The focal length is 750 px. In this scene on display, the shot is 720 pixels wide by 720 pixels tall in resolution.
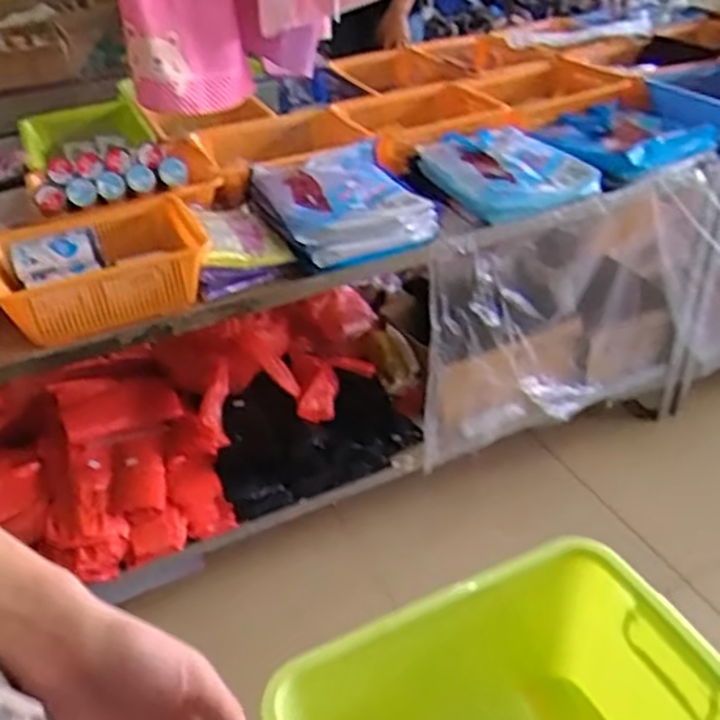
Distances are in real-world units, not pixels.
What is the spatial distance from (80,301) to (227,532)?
0.632 meters

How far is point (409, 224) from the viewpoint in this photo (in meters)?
1.486

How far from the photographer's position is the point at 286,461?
1.754 m

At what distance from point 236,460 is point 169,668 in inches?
52.77

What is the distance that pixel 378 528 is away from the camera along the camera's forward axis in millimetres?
1915

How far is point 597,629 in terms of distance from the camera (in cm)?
106.3

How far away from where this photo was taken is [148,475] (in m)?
1.654

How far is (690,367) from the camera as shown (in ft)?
7.312

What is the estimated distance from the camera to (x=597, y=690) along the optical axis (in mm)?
1098

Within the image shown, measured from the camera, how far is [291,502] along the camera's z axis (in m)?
1.725

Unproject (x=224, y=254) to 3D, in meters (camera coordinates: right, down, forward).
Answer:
(-0.251, -0.196, 1.395)

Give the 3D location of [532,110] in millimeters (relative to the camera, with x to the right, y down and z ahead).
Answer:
(470, -681, 2053)

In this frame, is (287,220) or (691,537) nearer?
(287,220)

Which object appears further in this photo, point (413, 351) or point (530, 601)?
point (413, 351)

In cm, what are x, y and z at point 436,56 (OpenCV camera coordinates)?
(23.8, -94.2, 233.8)

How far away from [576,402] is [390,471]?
55.1 centimetres

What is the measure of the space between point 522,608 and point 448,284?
1.077 metres

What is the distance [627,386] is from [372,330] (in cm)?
81.1

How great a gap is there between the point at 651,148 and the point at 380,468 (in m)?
0.991

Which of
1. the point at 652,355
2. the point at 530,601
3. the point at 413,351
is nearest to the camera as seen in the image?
the point at 530,601

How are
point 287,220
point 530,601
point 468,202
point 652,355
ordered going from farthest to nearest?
point 652,355
point 468,202
point 287,220
point 530,601

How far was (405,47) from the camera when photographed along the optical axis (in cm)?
252.0
